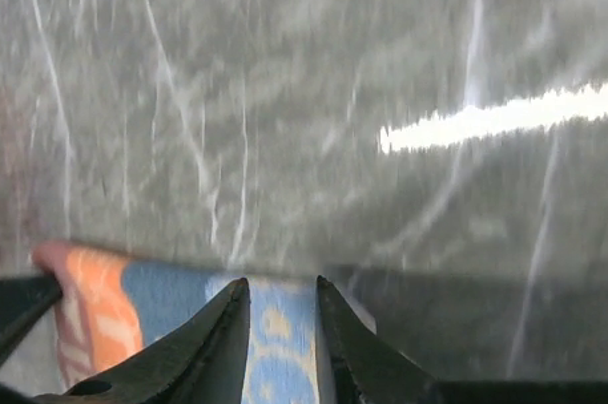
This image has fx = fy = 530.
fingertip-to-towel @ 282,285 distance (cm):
1.8
